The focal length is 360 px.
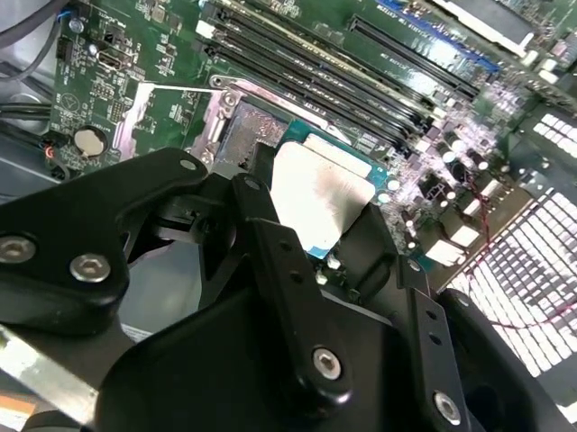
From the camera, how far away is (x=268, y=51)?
0.700 feet

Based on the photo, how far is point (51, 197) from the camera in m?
0.074

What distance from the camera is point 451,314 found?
0.111 m

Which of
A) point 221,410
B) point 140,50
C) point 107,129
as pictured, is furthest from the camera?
point 107,129

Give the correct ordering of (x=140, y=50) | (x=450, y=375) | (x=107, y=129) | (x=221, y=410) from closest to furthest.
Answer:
(x=221, y=410) < (x=450, y=375) < (x=140, y=50) < (x=107, y=129)

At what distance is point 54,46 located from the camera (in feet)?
0.763

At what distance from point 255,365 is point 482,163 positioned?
0.231m

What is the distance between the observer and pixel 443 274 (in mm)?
276

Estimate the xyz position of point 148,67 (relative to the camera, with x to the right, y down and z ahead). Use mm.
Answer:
(-88, -93, 225)

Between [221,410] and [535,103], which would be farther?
[535,103]

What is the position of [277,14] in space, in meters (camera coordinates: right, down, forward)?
(-0.006, -0.114, 0.204)

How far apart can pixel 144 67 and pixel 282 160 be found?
0.141 metres

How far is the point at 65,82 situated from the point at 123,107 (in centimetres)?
3.9

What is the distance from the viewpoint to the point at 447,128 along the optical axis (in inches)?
9.39

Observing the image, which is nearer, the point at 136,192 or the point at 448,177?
the point at 136,192

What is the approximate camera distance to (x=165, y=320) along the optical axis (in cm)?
22.2

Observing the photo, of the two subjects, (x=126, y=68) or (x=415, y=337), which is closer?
(x=415, y=337)

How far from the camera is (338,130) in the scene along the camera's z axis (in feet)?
0.792

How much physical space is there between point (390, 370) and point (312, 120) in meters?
0.187

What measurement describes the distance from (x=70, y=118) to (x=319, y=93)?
6.80 inches

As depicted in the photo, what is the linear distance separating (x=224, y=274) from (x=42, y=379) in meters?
0.046

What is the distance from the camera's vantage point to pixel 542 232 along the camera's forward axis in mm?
212

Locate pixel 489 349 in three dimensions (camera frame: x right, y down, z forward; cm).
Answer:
(5.5, 3.8, 9.7)
